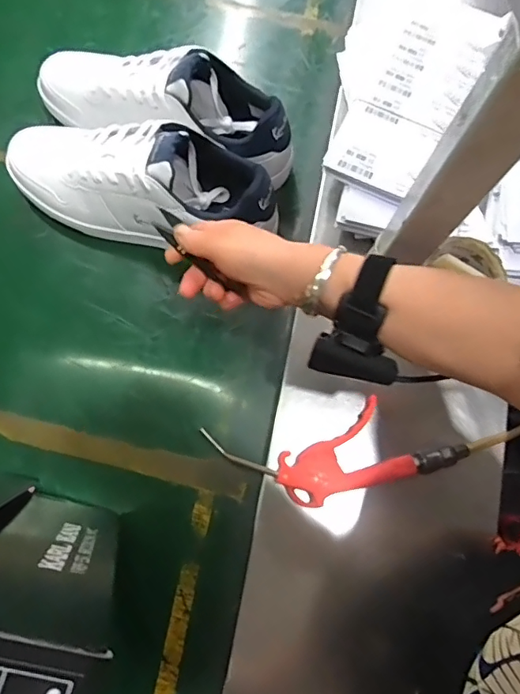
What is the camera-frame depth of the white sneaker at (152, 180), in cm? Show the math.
Edge pixels: (18, 188), (270, 178)
Physical size parallel to the image plane ≈ 26.7 cm
Size in pixels = sqrt((270 - 18)^2 + (188 - 178)^2) = 252 px
Focal length ≈ 510 px
Depth = focal length * physical size / size in pixels = 510 * 26.7 / 252 = 54.0 cm
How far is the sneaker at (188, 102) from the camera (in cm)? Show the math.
Edge pixels: (39, 69), (292, 147)
Physical size parallel to the image plane ≈ 29.5 cm
Size in pixels = sqrt((292 - 39)^2 + (147 - 69)^2) = 265 px
Depth = focal length * physical size / size in pixels = 510 * 29.5 / 265 = 56.8 cm
